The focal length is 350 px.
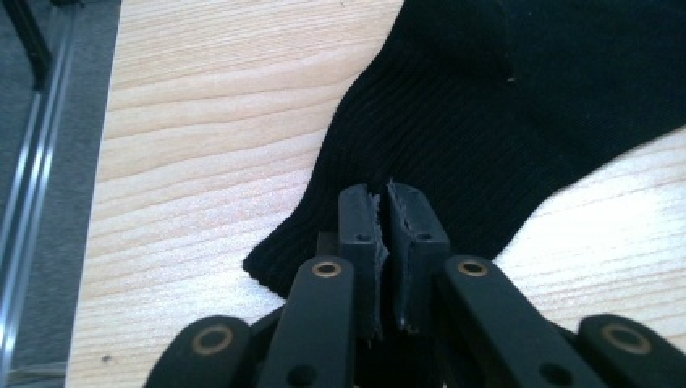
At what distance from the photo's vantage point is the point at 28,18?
119.9cm

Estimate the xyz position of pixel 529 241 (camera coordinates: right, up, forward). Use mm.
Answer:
(58, -15, 110)

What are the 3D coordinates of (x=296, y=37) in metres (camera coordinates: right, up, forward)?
(-0.020, 0.068, 0.153)

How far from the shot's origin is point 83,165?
1051 millimetres

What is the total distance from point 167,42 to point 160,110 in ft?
0.124

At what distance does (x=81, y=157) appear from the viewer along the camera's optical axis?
3.494ft

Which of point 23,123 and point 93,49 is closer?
point 23,123

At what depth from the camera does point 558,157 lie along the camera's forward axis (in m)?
0.101

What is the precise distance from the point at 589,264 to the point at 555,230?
13 millimetres

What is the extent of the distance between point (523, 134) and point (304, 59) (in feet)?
0.298

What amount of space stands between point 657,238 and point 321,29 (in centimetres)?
14.5

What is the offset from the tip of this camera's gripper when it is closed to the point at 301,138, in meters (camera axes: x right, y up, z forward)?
(-0.025, 0.029, 0.019)

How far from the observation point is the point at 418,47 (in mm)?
123

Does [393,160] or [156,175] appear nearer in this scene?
[393,160]

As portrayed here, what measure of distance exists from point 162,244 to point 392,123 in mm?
88

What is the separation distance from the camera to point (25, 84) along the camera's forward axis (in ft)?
3.992

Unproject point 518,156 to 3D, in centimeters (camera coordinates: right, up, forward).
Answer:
(5.1, 1.1, 10.1)

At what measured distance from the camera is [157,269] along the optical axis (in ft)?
0.383

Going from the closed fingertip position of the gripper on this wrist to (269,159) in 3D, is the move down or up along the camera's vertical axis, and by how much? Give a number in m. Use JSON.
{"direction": "up", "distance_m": 0.020}

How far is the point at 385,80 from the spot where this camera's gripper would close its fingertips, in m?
0.048

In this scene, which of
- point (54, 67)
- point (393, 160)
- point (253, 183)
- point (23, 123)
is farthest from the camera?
point (54, 67)

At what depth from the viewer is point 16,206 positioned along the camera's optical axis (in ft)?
3.319

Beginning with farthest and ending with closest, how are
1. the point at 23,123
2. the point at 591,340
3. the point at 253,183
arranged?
the point at 23,123
the point at 253,183
the point at 591,340

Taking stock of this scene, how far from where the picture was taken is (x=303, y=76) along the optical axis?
14.4 cm

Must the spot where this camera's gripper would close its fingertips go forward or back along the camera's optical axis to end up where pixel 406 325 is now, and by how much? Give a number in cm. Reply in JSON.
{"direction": "back", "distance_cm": 3.4}

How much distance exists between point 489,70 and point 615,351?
9.4cm
